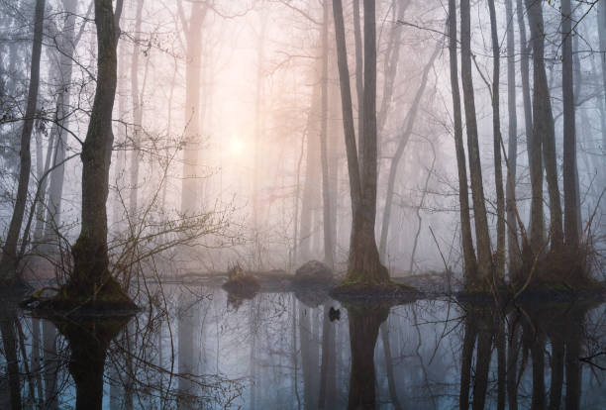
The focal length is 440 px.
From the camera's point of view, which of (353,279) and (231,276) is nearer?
(353,279)

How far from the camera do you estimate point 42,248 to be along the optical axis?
14766 mm

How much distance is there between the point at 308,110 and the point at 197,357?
15.7 metres

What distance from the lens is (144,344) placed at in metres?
4.07

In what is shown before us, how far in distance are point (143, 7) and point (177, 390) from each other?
996 inches

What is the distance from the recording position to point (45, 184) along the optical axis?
1792cm

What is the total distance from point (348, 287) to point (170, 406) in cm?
669

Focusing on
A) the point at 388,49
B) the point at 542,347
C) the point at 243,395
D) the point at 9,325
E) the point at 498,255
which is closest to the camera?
the point at 243,395

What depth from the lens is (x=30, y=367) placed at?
317cm

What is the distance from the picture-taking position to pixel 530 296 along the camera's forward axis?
8211 millimetres

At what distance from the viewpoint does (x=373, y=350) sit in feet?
13.4

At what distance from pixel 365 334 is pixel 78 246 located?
397 centimetres

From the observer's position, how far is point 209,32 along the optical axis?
27172 millimetres

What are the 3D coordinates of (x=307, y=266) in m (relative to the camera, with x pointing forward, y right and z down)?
(12.08, 0.12, 1.70)

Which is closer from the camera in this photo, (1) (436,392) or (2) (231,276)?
(1) (436,392)

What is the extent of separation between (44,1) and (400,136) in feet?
40.3

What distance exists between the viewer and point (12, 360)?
11.0 feet

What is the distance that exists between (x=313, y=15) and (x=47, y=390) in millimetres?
20391

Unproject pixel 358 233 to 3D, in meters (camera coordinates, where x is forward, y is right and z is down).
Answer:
(9.20, 1.17, 0.59)

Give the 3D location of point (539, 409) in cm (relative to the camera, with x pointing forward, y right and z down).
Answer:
(250, 134, 116)

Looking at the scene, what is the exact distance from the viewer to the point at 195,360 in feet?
12.0

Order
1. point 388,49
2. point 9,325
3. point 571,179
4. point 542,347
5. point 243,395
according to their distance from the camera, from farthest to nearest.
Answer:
point 388,49 → point 571,179 → point 9,325 → point 542,347 → point 243,395

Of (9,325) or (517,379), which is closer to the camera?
(517,379)
